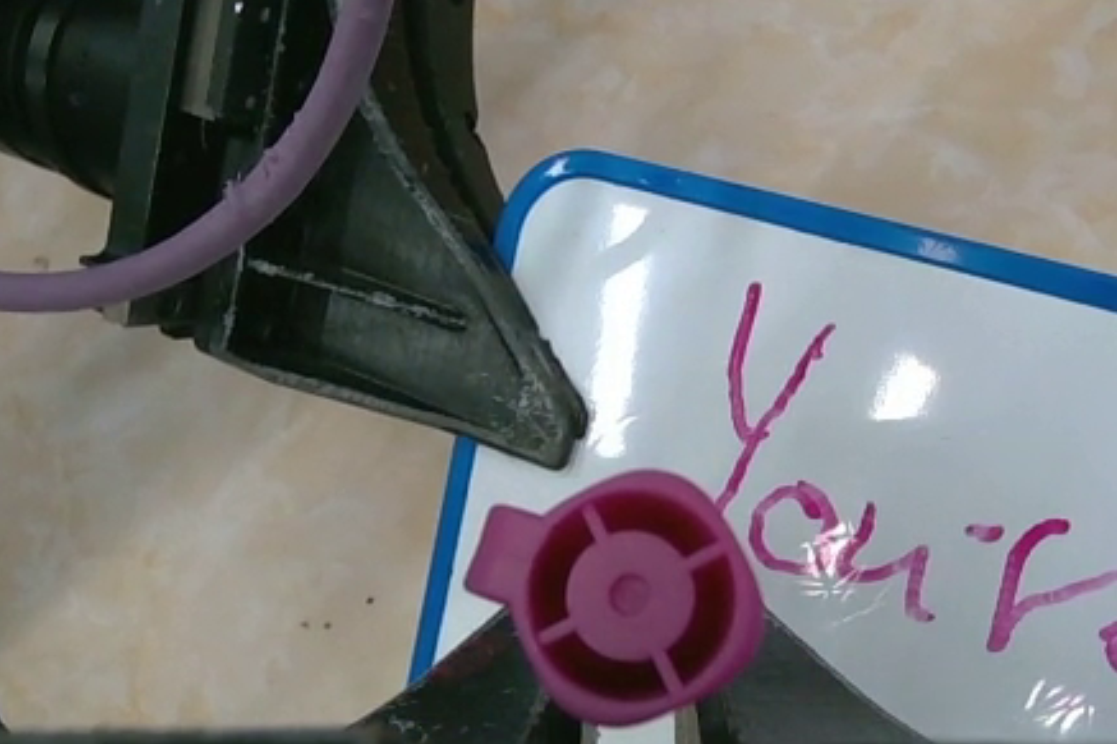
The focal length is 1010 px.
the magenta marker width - 0.017 m
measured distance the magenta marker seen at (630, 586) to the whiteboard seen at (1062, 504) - 0.121 m
